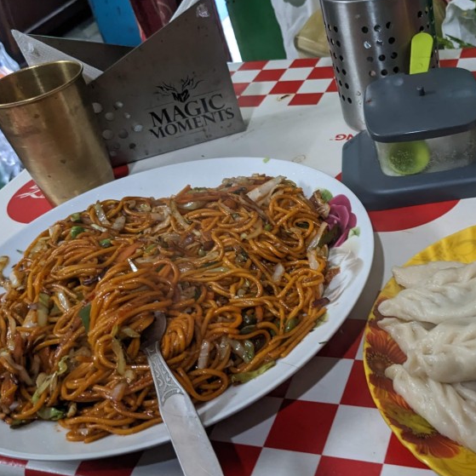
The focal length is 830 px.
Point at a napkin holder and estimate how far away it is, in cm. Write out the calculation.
Location: (155, 83)
Edge pixels: (27, 62), (233, 89)
Span in the image = √((233 - 27)² + (89 - 62)²) = 208 px
Physical span ≈ 17.5 cm
Depth = focal length × physical span / span in the image = 830 × 17.5 / 208 = 69.8 cm
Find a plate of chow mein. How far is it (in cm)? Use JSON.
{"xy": [114, 283], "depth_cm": 51.4}
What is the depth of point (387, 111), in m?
0.59
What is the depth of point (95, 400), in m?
0.47
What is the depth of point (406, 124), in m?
0.57
